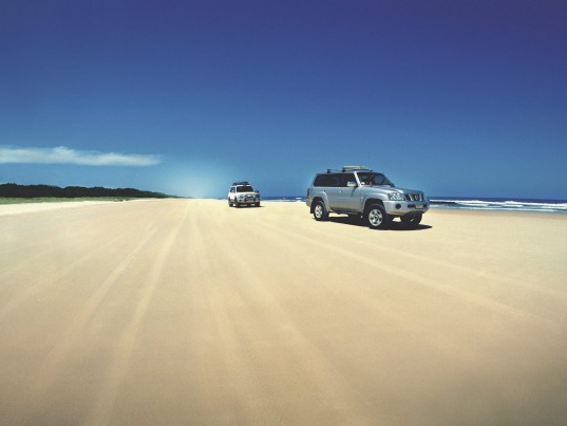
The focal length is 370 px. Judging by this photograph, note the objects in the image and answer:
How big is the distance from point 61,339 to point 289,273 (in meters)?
3.72

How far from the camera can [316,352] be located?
3491 millimetres

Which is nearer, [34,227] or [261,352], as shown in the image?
[261,352]

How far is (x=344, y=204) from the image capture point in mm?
15760

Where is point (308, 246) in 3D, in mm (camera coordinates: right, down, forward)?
(653, 885, 9563)

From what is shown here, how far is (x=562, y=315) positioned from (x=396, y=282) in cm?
213

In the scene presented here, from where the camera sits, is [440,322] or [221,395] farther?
[440,322]

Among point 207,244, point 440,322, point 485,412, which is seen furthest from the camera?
point 207,244

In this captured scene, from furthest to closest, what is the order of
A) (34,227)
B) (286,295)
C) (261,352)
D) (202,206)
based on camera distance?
(202,206), (34,227), (286,295), (261,352)

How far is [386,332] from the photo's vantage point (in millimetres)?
3963

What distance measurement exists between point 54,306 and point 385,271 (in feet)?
17.6

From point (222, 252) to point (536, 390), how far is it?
6751 millimetres

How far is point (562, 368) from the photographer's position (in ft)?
10.8

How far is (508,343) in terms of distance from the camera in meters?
3.78

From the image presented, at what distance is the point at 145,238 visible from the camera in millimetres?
11069

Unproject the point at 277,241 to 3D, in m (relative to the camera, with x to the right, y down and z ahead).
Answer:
(-0.19, 0.82, 10.50)

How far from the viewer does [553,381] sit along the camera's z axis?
3.07 metres

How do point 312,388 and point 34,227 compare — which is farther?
point 34,227

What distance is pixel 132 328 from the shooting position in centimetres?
404

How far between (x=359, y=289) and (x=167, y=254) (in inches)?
187

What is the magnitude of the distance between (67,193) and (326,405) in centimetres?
7929

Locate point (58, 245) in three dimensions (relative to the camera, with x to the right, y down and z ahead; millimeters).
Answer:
(-5947, 870, 9500)

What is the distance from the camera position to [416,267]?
7.17 metres
